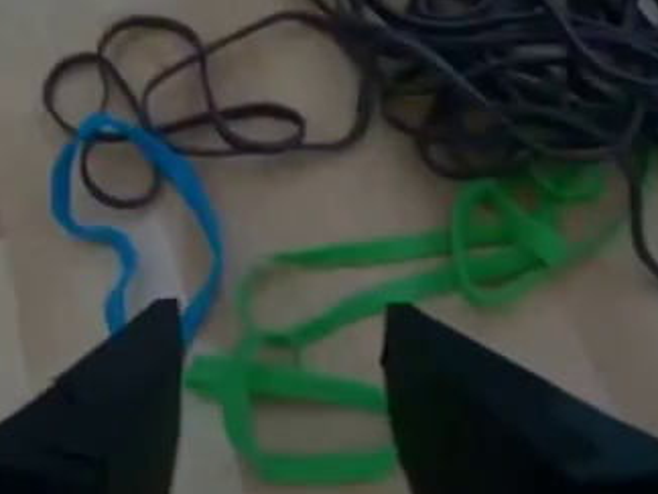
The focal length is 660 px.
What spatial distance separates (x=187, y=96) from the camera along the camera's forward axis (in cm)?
18.8

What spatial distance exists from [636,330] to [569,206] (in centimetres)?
3.4

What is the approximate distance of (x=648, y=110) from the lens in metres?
0.180

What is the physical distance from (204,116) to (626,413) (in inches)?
5.00

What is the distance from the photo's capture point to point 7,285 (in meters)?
0.160

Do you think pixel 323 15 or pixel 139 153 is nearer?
pixel 139 153

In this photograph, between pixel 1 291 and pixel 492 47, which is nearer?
pixel 1 291

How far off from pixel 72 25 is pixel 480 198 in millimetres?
133

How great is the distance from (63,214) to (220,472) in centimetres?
7.8

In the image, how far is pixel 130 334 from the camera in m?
0.088

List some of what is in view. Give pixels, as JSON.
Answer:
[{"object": "green band", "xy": [372, 287]}]

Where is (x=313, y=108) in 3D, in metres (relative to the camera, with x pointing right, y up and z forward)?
(-0.005, 0.040, 0.189)

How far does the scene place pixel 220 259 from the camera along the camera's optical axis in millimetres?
167

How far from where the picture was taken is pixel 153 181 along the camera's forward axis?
175 mm

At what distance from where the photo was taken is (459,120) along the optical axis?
0.184m

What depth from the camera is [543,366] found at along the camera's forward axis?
16.4 centimetres

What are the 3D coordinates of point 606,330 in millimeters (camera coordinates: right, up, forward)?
(64, -19, 169)

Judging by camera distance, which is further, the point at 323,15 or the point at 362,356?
the point at 323,15
